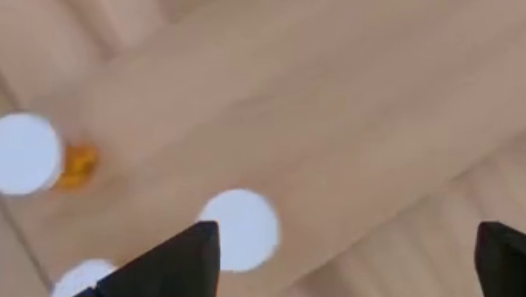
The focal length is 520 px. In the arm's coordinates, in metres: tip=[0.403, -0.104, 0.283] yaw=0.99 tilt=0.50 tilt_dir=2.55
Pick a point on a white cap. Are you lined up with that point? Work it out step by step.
White cap: pixel (18, 151)
Where the gripper would land: (320, 228)
Gap right in the picture ≈ -0.169 m
Gap up in the picture ≈ 0.042 m
Picture right, in the arm's axes = (cos(yaw), sin(yaw)) = (cos(0.99), sin(0.99)) = (0.549, 0.836)
Picture up, in the arm's axes = (-sin(yaw), cos(yaw)) = (-0.836, 0.549)
Move = gap right × picture right + gap up × picture up = -0.169 × (0.549, 0.836) + 0.042 × (-0.836, 0.549) = (-0.128, -0.118) m
Goal = tip + move = (0.403, -0.104) + (-0.128, -0.118) = (0.275, -0.222) m
Length of the move = √((-0.128)² + (-0.118)²) = 0.174 m
Lined up (within 0.02 m)? 0.174 ≥ 0.02, so no
